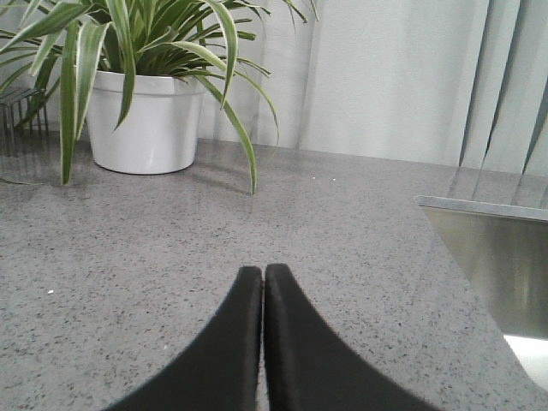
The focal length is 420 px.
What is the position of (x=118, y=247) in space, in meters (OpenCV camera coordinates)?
(-0.130, 0.055, 0.382)

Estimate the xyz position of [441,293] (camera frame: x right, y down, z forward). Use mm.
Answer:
(151, 91, 360)

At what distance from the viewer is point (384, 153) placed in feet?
2.497

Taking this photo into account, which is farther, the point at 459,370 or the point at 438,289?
the point at 438,289

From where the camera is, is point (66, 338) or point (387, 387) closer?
point (387, 387)

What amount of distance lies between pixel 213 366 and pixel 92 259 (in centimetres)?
32.0

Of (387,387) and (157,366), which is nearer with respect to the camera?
(387,387)

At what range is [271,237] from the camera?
429 mm

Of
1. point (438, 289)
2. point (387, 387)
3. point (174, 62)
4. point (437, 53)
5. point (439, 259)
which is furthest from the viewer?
point (437, 53)

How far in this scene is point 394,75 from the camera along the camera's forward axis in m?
0.714

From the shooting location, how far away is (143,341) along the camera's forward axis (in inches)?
10.76

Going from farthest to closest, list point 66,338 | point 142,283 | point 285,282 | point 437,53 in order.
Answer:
point 437,53
point 142,283
point 66,338
point 285,282

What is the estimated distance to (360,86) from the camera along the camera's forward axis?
0.724 metres

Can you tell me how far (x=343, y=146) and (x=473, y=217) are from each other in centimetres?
26.1

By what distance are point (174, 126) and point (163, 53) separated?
9.0 cm

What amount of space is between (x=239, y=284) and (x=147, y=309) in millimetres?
224

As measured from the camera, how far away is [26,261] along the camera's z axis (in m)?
0.345

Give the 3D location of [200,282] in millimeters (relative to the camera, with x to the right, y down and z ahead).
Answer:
(-50, 79, 341)

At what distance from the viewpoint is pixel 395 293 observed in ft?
1.160

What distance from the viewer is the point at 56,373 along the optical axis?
0.243m

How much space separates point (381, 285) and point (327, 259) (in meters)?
0.056

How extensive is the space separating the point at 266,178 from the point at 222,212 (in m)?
0.145

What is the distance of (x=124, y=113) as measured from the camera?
16.76 inches
